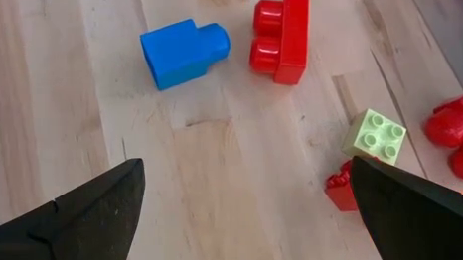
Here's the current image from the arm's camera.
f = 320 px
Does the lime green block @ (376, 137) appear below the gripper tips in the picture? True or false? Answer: false
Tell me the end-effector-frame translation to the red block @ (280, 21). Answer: right by 29 millimetres, then up by 40 millimetres, then forward by 151 millimetres
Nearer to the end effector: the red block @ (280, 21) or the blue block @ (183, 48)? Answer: the blue block
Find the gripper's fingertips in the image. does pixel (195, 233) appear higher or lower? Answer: lower
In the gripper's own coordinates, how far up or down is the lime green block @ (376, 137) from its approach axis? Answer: down by 34 millimetres
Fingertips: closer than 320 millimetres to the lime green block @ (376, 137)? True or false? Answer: true
